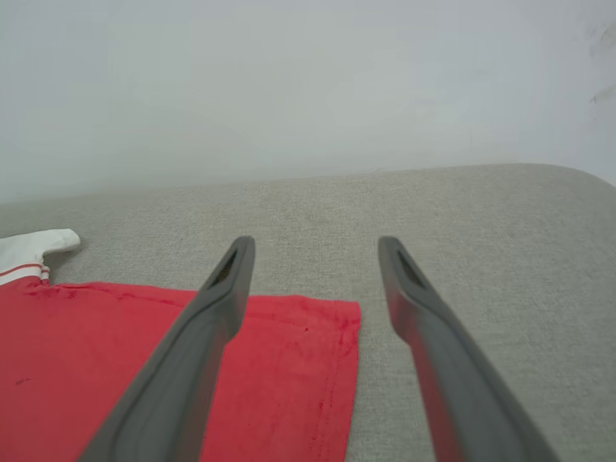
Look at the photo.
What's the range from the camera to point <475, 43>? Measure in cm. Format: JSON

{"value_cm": 42.9}

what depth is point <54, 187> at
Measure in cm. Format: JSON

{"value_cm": 64.5}

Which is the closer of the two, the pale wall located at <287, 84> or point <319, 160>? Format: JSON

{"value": "pale wall located at <287, 84>"}

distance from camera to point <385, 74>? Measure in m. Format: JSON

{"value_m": 0.464}

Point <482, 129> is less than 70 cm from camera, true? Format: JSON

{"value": true}

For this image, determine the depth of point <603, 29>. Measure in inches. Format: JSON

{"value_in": 15.9}

